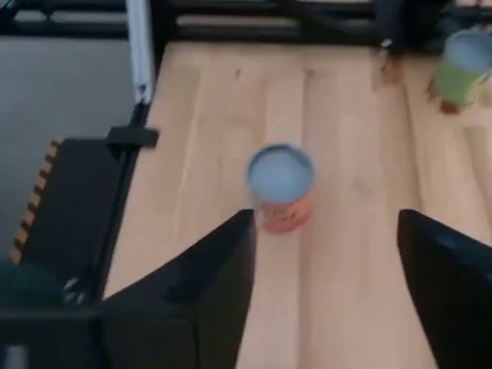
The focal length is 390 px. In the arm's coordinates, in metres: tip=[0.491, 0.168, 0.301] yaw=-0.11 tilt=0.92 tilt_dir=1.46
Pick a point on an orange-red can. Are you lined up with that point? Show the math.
Orange-red can: at (280, 187)
Going straight down, the gripper lands at: (308, 347)
Error right in the picture ~ -0.026 m
Error up in the picture ~ 0.125 m
Picture right, in the arm's axes = (cos(yaw), sin(yaw)) = (cos(-0.11), sin(-0.11)) = (0.994, -0.110)
Picture up, in the arm's axes = (-sin(yaw), cos(yaw)) = (0.110, 0.994)
Move = error right * picture right + error up * picture up = -0.026 * (0.994, -0.110) + 0.125 * (0.110, 0.994) = (-0.012, 0.127) m
Goal = tip + move = (0.491, 0.168) + (-0.012, 0.127) = (0.479, 0.295) m
Length of the move = sqrt((-0.012)**2 + 0.127**2) = 0.128 m
Lined up (within 0.02 m)? 0.128 >= 0.02, so no
